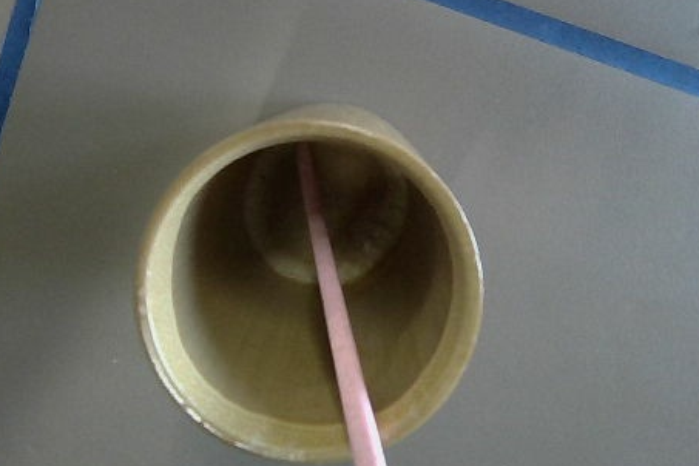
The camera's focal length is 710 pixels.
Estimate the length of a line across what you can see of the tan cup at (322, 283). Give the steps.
Physical size ≈ 8.2 cm
Edge pixels: (151, 359), (466, 221)
Size in the image = sqrt((466 - 151)^2 + (359 - 221)^2) = 344 px
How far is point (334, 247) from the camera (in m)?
0.288
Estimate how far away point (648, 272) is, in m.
0.295
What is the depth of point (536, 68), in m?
0.287
